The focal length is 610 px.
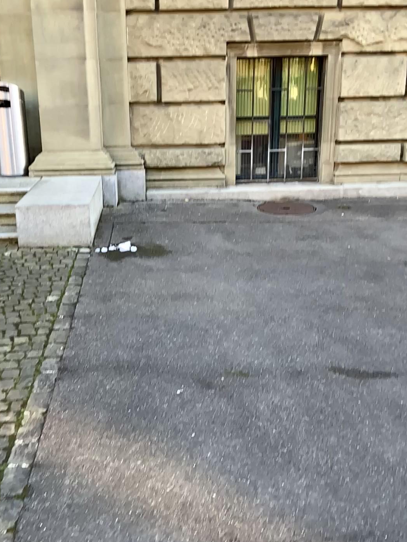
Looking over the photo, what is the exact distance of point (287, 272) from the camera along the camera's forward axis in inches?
188

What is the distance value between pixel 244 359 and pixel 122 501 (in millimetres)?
1304

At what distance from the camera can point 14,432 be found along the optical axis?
2836mm

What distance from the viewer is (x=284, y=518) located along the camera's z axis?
235 centimetres

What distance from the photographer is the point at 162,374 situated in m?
3.37

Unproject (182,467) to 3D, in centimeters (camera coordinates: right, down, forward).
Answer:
(-9, 82, 262)

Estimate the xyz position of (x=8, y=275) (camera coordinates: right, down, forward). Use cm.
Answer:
(-149, 4, 467)

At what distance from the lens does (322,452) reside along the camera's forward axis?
274 cm

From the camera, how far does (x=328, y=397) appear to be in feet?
10.4

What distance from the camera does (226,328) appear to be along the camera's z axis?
3914mm

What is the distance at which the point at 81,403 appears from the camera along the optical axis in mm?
3072

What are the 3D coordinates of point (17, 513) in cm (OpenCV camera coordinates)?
(-71, 92, 235)

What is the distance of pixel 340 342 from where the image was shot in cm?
374

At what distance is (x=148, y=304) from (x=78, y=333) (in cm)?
60
